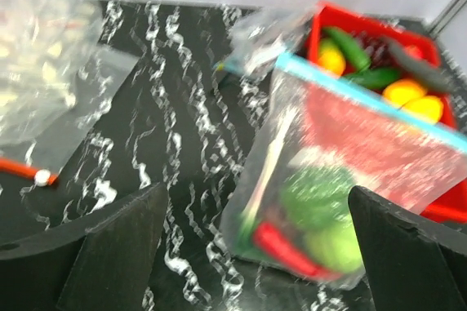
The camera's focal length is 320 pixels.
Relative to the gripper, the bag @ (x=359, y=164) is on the right.
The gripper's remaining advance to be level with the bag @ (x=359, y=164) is 0.143 meters.
